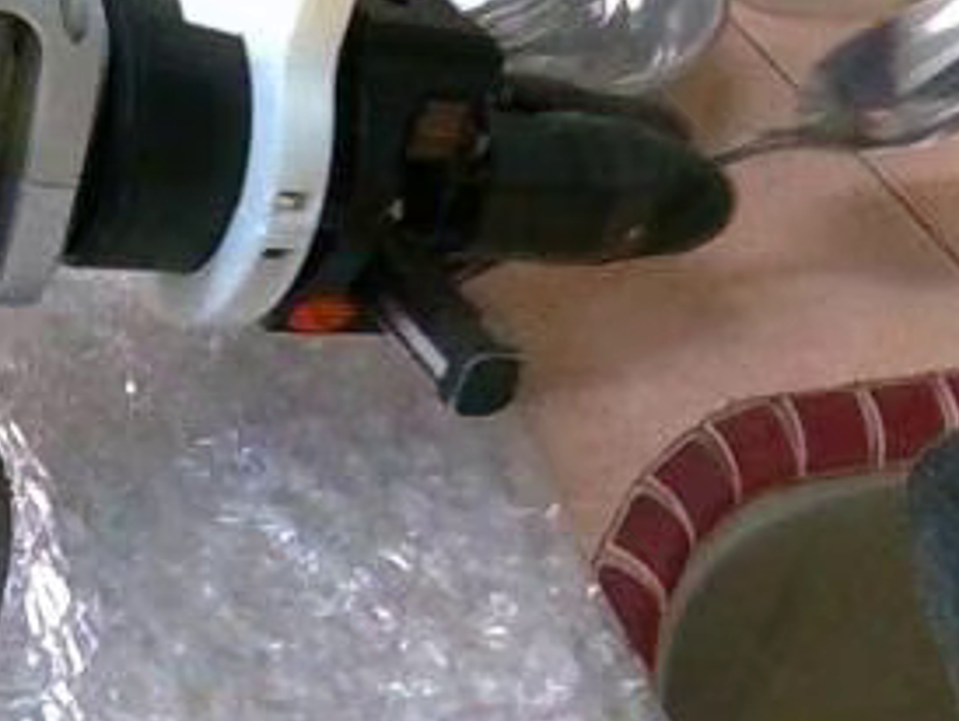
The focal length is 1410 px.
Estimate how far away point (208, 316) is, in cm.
23.2
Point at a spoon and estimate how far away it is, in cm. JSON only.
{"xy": [957, 54], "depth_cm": 32.0}
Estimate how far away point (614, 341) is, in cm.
30.8
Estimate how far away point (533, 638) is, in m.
0.225
